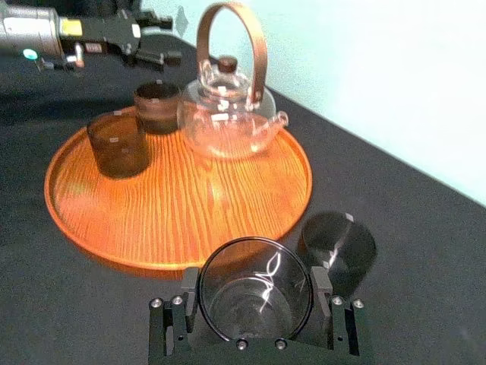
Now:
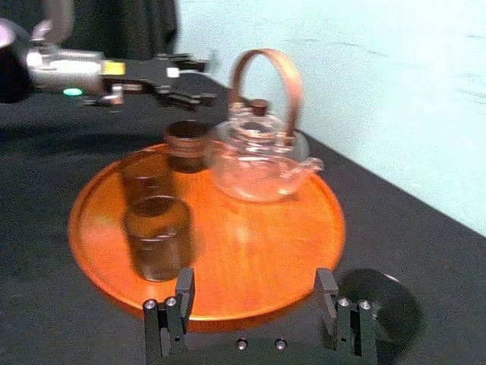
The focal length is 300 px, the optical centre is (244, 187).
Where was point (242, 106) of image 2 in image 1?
[211, 64]
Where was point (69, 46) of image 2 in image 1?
[18, 3]
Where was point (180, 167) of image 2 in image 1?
[151, 129]
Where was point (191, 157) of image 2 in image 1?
[162, 118]
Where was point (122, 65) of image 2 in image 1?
[80, 23]
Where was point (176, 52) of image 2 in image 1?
[140, 8]
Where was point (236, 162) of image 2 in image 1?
[207, 121]
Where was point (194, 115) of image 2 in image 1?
[162, 75]
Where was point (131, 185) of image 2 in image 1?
[102, 149]
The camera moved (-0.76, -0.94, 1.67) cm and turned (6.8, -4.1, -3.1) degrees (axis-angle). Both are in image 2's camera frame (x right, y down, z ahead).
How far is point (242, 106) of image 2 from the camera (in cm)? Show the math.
Match in image 1: (211, 64)
Lens distortion: small
Without the rotation = (211, 64) rotated by (-6.8, 4.1, 3.1) degrees = (239, 103)
Shift in x = 239 - 242 = -3 px, too small to triangulate
Depth by eye ≈ 43.3 cm
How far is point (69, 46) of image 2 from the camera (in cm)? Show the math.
Match in image 1: (18, 3)
Lens distortion: small
Without the rotation = (18, 3) rotated by (-6.8, 4.1, 3.1) degrees = (70, 46)
Shift in x = 70 - 69 = 1 px, too small to triangulate
Depth by eye ≈ 89.5 cm
